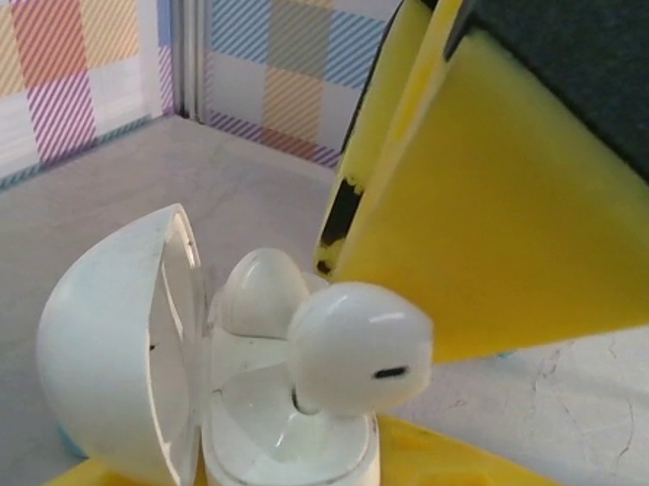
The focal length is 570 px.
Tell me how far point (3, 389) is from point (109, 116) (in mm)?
436

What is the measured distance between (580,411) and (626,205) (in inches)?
16.60

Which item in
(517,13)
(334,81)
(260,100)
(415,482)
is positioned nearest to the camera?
(517,13)

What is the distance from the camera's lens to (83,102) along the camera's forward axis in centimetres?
66.6

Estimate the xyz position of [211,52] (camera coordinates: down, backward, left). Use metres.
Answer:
(-0.267, -0.788, 0.159)

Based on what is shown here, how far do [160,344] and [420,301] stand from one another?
3.0 cm

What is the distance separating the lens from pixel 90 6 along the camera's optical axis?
0.629m

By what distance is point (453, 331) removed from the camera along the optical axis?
0.214ft

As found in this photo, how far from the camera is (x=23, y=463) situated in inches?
12.87

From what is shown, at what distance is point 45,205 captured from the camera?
551 mm

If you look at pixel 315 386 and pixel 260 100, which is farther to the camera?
pixel 260 100

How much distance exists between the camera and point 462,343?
66 millimetres

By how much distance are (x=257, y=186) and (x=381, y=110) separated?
1.718ft

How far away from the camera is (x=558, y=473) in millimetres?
373

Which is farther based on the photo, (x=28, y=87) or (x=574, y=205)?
(x=28, y=87)

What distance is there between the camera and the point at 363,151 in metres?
0.116

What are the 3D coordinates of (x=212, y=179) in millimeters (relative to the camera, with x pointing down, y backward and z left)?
(-72, -636, 126)

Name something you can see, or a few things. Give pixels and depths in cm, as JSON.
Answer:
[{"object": "charging case", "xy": [119, 348], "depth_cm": 5.5}, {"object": "wireless bluetooth earbuds", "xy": [262, 290], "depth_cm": 7.9}]
